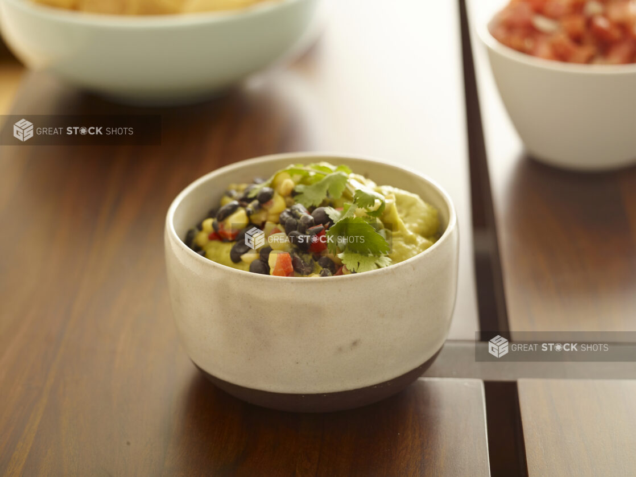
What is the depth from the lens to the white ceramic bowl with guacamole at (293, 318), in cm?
53.7
